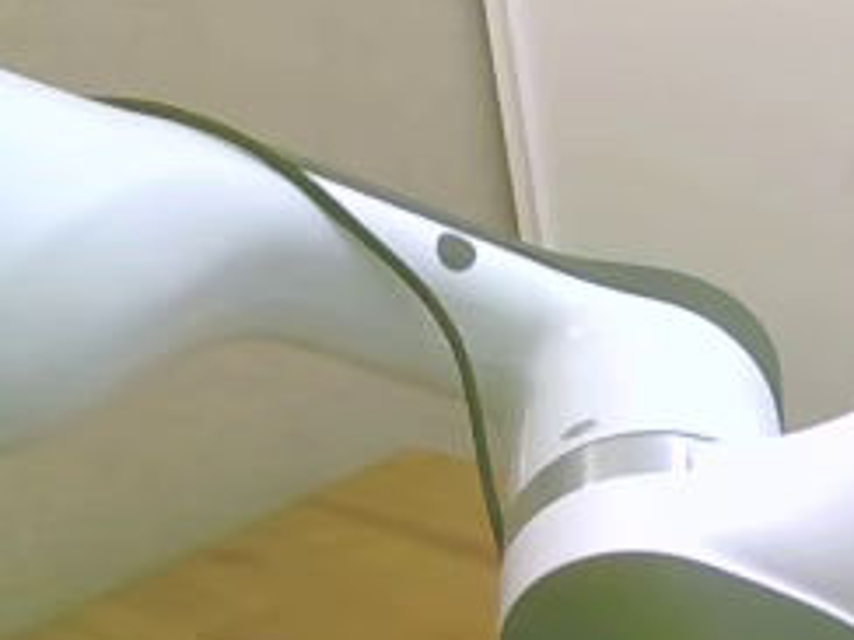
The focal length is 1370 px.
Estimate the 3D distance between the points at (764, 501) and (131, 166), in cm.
19.6
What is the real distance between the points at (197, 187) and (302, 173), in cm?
5.5
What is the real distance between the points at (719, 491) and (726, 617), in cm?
3.6
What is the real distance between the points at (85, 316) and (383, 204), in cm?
12.5
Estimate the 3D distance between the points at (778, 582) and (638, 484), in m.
0.048
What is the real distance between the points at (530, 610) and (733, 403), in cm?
9.8
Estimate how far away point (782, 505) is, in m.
0.385
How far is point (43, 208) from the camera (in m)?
0.332
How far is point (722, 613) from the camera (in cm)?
37.3
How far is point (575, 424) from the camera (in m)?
0.427
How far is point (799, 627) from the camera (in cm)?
37.8
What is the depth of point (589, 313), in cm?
46.7
